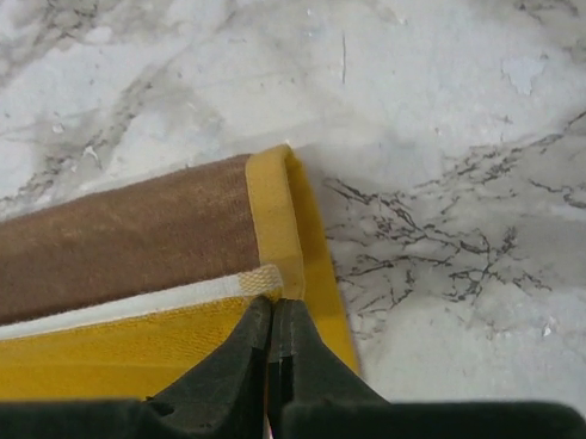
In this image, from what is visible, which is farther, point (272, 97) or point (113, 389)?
point (272, 97)

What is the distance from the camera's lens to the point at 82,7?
9.23 inches

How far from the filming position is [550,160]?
0.643ft

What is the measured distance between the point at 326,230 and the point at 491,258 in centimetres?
6.7

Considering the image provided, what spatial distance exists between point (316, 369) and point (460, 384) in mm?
145

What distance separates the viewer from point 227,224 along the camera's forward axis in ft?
0.693

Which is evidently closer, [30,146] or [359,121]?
[359,121]

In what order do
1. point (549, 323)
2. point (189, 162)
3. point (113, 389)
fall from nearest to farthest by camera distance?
point (113, 389)
point (549, 323)
point (189, 162)

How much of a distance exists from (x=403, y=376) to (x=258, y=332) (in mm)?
124

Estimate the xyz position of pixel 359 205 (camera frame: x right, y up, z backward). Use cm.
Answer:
(2.8, 0.5, -21.4)

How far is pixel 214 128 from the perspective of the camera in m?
0.226

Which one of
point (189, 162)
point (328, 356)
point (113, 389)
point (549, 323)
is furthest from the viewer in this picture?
point (189, 162)

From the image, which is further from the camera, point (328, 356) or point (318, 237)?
point (318, 237)

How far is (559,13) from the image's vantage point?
0.627 ft

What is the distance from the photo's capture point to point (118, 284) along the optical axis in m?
0.231

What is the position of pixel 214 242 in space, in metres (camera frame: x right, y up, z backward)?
(-0.032, -0.010, -0.215)

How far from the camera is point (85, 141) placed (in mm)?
241

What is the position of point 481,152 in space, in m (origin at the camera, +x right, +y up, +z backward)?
(0.074, 0.026, -0.201)

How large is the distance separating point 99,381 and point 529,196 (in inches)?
6.74

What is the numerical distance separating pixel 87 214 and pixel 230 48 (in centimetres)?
9.6

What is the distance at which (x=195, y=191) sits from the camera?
216 millimetres

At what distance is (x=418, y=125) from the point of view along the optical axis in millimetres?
206

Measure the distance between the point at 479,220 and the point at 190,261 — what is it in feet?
0.393
